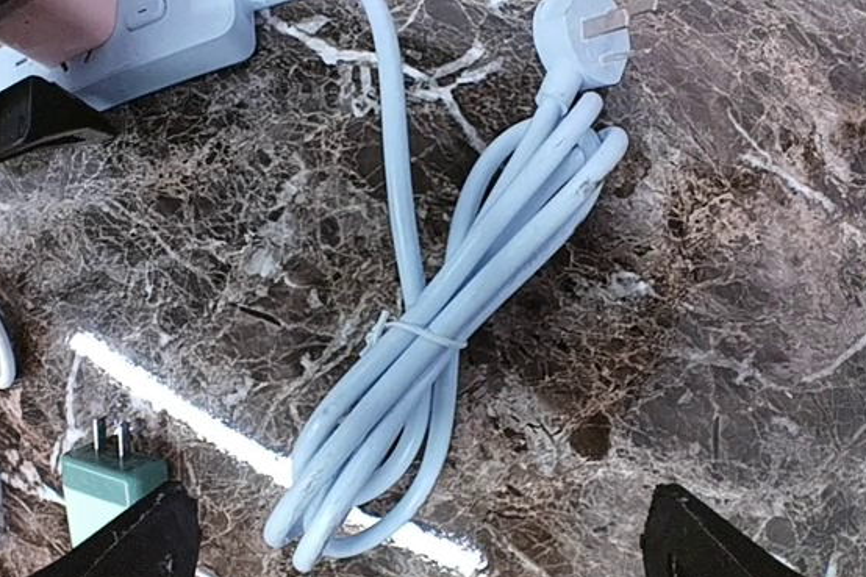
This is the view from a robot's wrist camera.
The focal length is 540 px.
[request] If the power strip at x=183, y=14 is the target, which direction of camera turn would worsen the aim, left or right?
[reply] right
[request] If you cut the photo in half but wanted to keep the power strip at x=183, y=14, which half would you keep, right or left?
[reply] left
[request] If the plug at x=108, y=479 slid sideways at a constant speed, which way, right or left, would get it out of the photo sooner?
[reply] left
